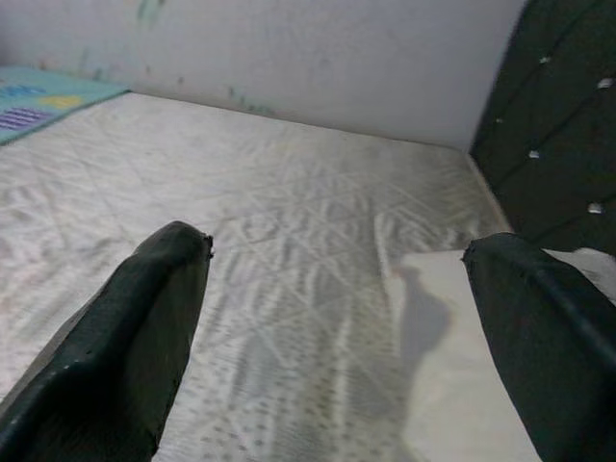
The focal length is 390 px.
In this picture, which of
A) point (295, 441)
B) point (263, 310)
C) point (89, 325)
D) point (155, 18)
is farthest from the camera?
point (155, 18)

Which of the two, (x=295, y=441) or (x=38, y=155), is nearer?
(x=295, y=441)

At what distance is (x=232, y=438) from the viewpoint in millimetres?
443

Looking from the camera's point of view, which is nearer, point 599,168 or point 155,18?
point 599,168

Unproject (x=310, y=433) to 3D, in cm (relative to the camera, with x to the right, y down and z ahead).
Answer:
(0.2, 24.4, 46.2)

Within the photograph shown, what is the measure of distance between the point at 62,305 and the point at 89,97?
94.4 centimetres

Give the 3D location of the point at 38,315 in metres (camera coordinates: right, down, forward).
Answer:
(-0.374, 0.123, 0.544)

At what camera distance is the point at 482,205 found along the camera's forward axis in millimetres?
991

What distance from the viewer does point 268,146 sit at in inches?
44.61

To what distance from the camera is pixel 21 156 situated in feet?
3.001

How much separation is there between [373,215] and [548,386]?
83.3 cm

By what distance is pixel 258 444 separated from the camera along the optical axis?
1.450ft

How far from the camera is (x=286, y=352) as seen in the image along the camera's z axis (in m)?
0.551

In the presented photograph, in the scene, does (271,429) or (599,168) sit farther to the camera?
(599,168)

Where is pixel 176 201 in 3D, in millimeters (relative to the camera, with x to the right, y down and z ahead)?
(-280, -53, 832)

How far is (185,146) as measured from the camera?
1060mm

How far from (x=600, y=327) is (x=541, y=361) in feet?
0.047

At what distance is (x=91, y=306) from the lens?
63 mm

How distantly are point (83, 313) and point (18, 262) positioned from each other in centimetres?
70.9

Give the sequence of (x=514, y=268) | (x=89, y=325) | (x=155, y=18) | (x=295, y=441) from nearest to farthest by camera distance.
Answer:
1. (x=89, y=325)
2. (x=514, y=268)
3. (x=295, y=441)
4. (x=155, y=18)

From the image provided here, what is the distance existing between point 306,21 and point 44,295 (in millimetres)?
1033

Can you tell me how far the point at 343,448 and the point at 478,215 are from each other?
0.684 meters

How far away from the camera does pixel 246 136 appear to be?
3.877ft
